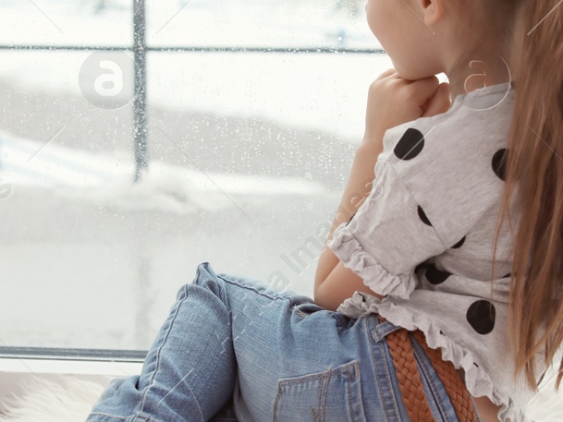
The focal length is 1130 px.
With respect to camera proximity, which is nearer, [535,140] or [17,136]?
[535,140]

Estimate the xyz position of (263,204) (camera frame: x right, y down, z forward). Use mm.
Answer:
(-25, -9, 1639)

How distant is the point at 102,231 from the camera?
1659 mm

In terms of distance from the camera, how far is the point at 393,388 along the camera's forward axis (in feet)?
3.44

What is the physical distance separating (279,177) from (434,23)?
1.96 ft

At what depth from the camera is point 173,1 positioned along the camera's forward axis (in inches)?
62.8

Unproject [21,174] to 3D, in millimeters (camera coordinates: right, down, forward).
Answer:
(-377, -53, 1649)

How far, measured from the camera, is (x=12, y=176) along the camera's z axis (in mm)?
1652

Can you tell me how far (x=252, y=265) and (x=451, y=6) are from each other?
69 cm

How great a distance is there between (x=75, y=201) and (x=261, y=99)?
0.31 meters

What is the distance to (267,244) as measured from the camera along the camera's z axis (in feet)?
5.42

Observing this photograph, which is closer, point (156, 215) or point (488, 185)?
point (488, 185)

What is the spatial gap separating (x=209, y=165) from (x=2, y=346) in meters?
0.42

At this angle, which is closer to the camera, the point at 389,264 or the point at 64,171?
the point at 389,264

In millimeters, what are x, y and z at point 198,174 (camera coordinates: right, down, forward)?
(-120, -53, 1636)

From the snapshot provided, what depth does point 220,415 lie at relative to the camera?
1.17m

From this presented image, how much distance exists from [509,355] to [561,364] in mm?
62

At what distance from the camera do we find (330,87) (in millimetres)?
1599

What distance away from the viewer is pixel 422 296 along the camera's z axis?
1086mm

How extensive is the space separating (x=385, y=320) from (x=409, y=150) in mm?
164

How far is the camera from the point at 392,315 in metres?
1.07
